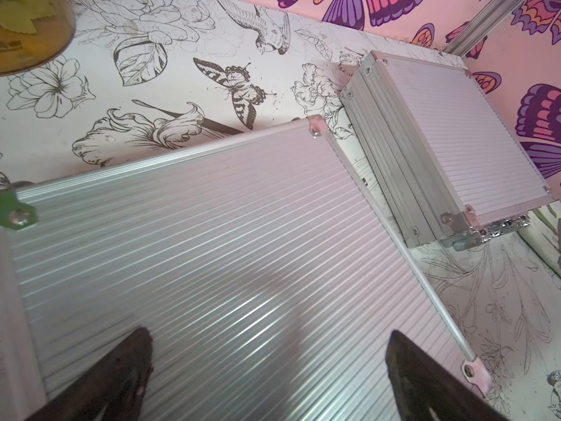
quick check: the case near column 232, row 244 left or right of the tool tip left
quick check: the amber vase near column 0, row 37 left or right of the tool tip left
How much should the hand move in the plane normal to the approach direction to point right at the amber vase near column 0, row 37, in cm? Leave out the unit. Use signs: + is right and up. -19.7, 11.5
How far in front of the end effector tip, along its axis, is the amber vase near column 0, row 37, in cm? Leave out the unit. 14.6
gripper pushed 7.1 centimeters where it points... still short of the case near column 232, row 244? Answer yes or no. No
